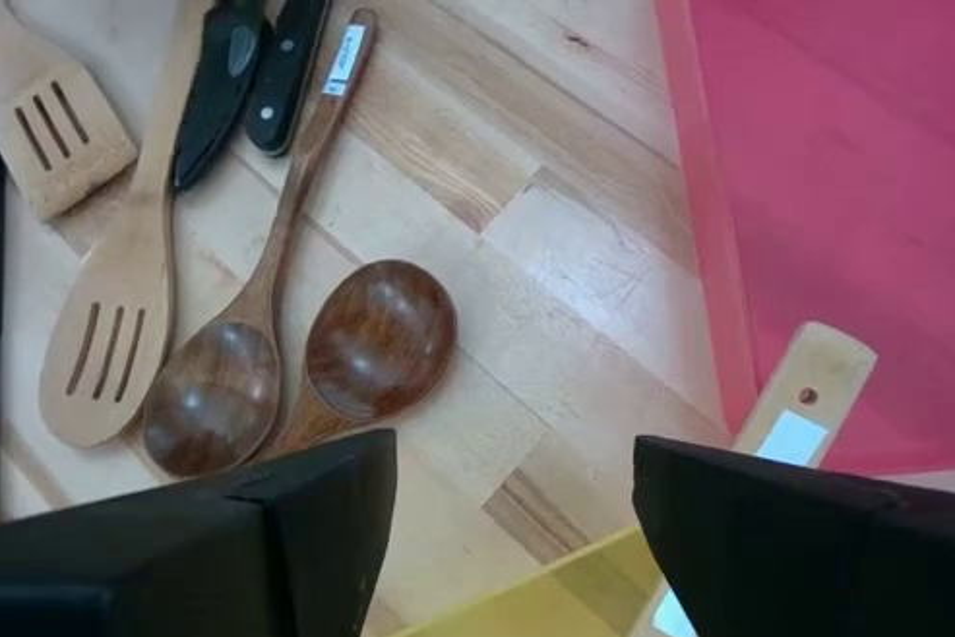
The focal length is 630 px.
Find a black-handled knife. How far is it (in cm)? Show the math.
Location: (283, 70)
Opposite edges: (261, 67), (309, 81)
Apparent span = √((309 − 261)² + (81 − 67)²) = 50 px
True span ≈ 2.5 cm
Depth = focal length × true span / apparent span = 630 × 2.5 / 50 = 31.5 cm
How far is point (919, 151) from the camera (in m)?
0.260
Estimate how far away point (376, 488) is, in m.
0.096
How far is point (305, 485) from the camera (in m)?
0.068
